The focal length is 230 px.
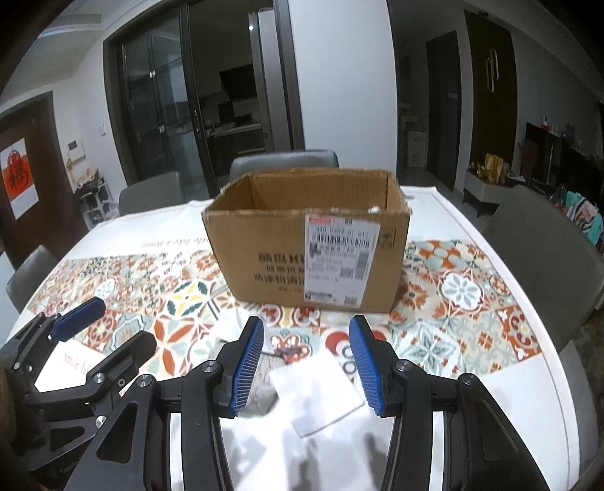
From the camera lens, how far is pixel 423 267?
35.6 centimetres

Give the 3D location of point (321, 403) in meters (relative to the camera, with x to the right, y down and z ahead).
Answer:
(0.016, 0.148, 0.209)

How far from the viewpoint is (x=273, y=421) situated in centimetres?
19.7

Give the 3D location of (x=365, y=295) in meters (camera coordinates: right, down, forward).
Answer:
(0.073, 0.042, 0.276)

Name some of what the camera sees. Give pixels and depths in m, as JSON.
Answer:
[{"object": "white folded cloth", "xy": [321, 397], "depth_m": 0.214}]

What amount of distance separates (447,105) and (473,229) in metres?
2.875

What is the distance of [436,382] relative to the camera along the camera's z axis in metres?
0.069

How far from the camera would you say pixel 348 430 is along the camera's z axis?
18.3cm

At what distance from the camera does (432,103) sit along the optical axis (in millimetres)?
2369

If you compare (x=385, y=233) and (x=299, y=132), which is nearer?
(x=385, y=233)

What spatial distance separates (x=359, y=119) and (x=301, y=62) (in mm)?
503

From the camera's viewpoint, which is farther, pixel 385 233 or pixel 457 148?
pixel 457 148

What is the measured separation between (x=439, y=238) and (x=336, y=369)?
1.119 feet

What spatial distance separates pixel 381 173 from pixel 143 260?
0.545m

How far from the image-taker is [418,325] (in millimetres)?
272

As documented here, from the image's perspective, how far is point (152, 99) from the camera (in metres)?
1.170

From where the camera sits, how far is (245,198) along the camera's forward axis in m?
0.356

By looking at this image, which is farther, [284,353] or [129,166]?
[129,166]
